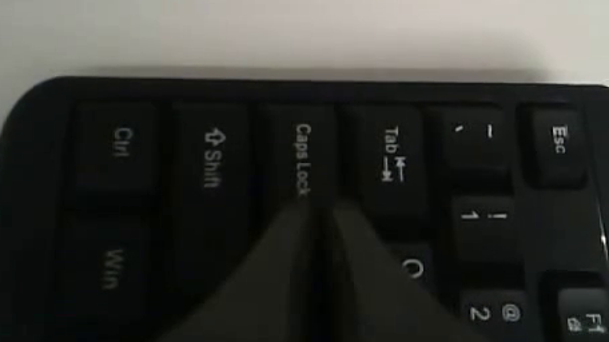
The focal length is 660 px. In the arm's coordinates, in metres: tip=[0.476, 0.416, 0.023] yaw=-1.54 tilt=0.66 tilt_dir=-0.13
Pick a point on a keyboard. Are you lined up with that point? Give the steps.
Keyboard: pixel (134, 189)
Where the gripper would land if lowered straight down: (299, 282)
Offset right in the image ~ -0.035 m
Offset up in the image ~ 0.017 m
Image right, in the arm's axes = (cos(yaw), sin(yaw)) = (cos(-1.54), sin(-1.54)) = (0.031, -1.000)
Image up, in the arm's axes = (-sin(yaw), cos(yaw)) = (1.000, 0.031)
Move = offset right * image right + offset up * image up = -0.035 * (0.031, -1.000) + 0.017 * (1.000, 0.031) = (0.016, 0.036) m
Goal = tip + move = (0.476, 0.416) + (0.016, 0.036) = (0.492, 0.452) m
Length of the move = sqrt(0.016**2 + 0.036**2) = 0.039 m
Lined up (within 0.02 m)? 0.039 >= 0.02, so no
